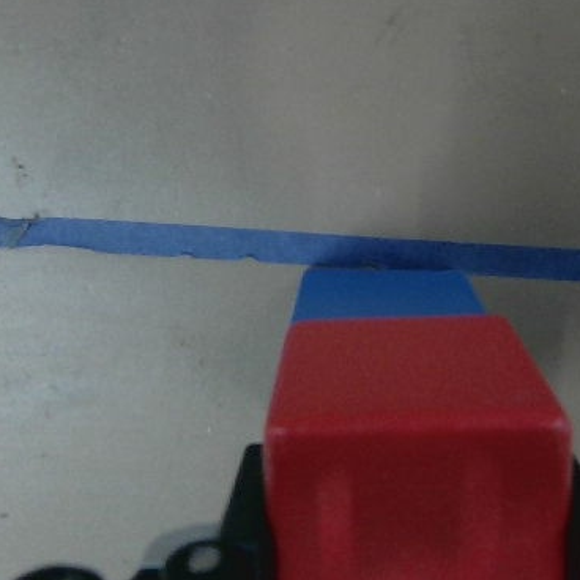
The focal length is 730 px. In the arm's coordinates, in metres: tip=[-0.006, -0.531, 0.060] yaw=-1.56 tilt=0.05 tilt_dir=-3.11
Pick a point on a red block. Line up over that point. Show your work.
Red block: at (418, 445)
Spot straight below the gripper: (403, 481)
Error right in the picture ≈ 0.000 m
Error up in the picture ≈ 0.026 m
Picture right, in the arm's axes = (cos(yaw), sin(yaw)) = (cos(-1.56), sin(-1.56)) = (0.011, -1.000)
Picture up, in the arm's axes = (-sin(yaw), cos(yaw)) = (1.000, 0.011)
Move = error right × picture right + error up × picture up = 0.000 × (0.011, -1.000) + 0.026 × (1.000, 0.011) = (0.026, 0.000) m
Target = tip + move = (-0.006, -0.531) + (0.026, 0.000) = (0.020, -0.531) m
Distance to move = √(0.026² + 0.000²) = 0.026 m
Lined up already (within 0.02 m)? 0.026 ≥ 0.02, so no
